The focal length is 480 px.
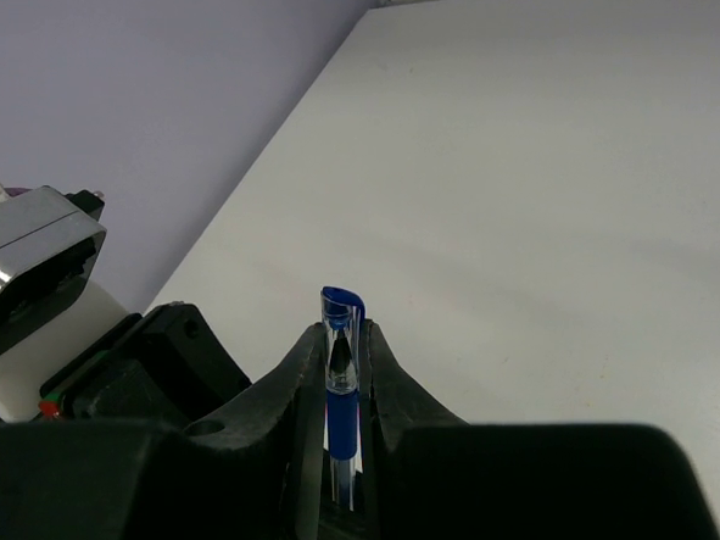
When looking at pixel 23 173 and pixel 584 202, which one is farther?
pixel 23 173

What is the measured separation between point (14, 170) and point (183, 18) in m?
0.270

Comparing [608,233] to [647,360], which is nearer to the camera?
[647,360]

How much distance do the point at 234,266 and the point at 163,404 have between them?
0.432 meters

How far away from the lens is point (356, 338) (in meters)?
0.143

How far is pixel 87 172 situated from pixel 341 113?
0.323 metres

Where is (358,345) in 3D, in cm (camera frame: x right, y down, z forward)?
(0.0, 2.2, 14.3)

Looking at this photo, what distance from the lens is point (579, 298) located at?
1.145ft

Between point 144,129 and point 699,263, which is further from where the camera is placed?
point 144,129

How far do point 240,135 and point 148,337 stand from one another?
57.4 cm

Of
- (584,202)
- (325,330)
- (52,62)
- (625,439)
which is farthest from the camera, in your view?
(52,62)

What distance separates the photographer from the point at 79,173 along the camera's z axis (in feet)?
1.873

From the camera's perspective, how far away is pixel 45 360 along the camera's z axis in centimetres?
17.4

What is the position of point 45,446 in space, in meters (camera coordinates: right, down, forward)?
(-0.022, 0.012, 0.033)

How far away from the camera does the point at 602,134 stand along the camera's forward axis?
411 millimetres

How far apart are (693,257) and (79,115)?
2.036 ft

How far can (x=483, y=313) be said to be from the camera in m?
0.383

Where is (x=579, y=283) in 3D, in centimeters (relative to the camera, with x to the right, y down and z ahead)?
(16.3, 1.0, 35.5)

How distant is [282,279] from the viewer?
1.735ft

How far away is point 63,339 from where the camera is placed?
0.179 m

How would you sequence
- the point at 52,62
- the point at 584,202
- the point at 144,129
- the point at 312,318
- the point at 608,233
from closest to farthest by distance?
1. the point at 608,233
2. the point at 584,202
3. the point at 312,318
4. the point at 52,62
5. the point at 144,129

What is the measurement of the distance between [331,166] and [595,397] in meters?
0.394

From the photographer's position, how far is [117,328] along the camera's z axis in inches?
7.43
